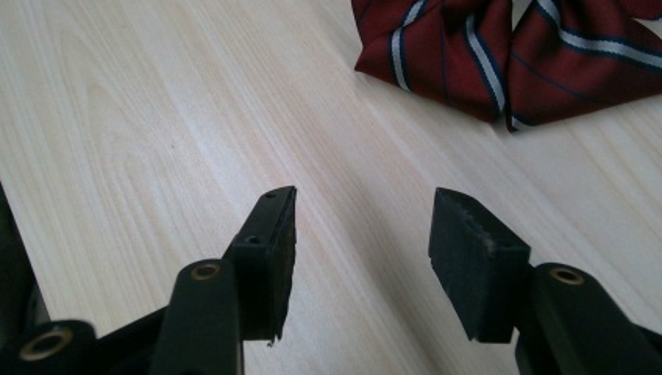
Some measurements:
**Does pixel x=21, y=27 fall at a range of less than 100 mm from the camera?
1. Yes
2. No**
2.

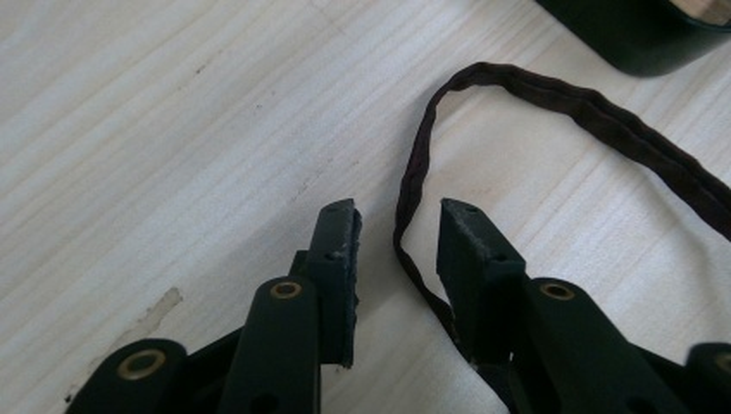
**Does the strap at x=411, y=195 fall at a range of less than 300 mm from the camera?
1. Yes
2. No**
1.

